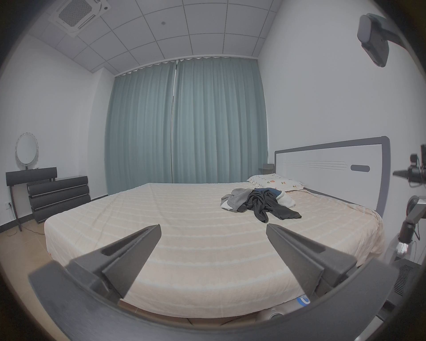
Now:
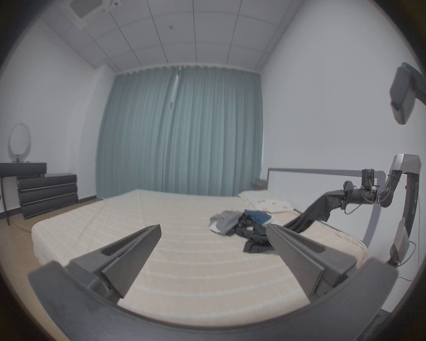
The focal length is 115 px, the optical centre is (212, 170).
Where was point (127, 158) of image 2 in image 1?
[135, 154]
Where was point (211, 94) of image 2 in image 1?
[211, 84]
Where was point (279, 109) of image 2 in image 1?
[279, 91]
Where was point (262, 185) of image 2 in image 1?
[270, 169]
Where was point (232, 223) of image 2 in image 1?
[243, 199]
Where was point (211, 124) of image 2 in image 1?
[214, 113]
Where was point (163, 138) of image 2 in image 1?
[169, 131]
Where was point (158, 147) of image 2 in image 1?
[164, 141]
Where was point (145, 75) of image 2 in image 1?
[144, 74]
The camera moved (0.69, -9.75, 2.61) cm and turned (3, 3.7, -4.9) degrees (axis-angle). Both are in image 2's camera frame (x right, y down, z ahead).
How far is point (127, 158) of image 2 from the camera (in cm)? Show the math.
Same point in image 1: (135, 154)
Lens distortion: too large to triangulate
Depth by eye ≈ 182.5 cm
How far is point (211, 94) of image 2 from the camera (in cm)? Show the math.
Same point in image 1: (211, 84)
Lens distortion: too large to triangulate
Depth by eye ≈ 187.7 cm
